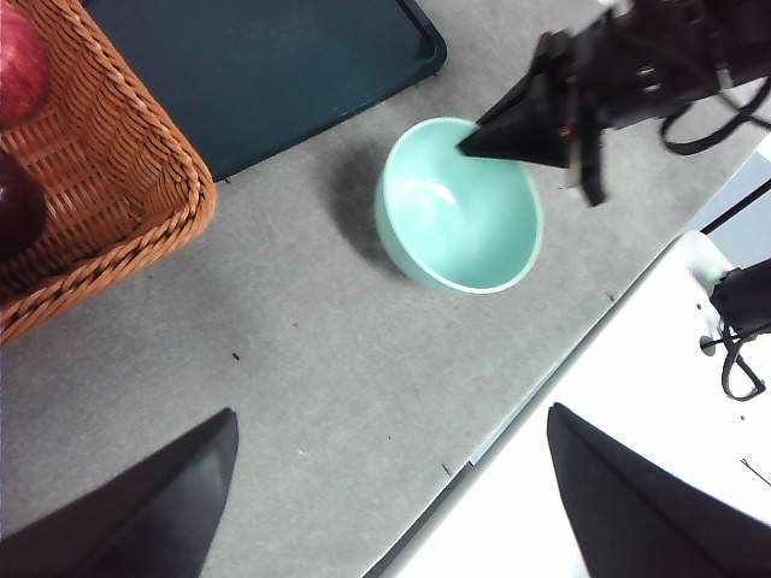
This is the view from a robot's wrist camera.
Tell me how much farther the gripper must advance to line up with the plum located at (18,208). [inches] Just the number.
6.3
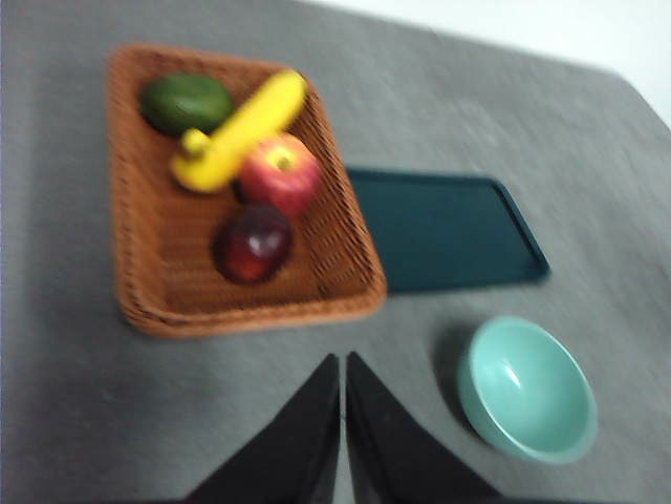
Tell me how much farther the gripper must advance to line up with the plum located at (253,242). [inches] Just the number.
9.0
